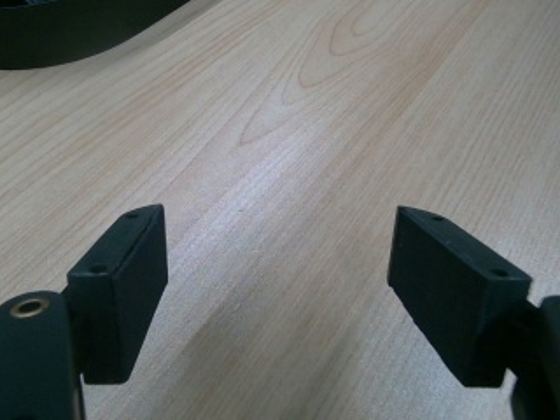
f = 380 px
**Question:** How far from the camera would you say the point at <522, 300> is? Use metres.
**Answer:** Looks like 0.070m.

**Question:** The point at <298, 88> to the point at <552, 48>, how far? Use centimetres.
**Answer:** That's roughly 13.6cm.

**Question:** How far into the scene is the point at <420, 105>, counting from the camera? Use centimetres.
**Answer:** About 18.1cm from the camera.

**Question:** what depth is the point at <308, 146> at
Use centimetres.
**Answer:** 16.4cm.

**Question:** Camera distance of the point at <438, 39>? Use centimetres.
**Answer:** It's about 21.0cm away.

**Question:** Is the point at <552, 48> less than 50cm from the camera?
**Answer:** Yes.

